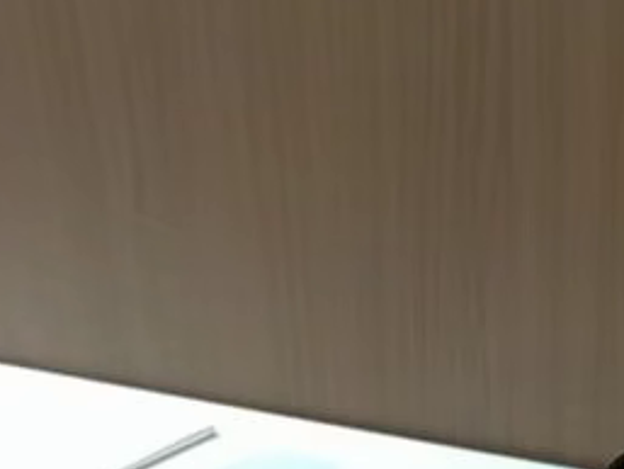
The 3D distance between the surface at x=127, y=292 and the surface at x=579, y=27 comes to 30 cm.
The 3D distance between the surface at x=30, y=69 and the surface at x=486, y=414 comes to 31 cm.
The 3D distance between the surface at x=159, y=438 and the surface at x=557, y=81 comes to 28 cm.
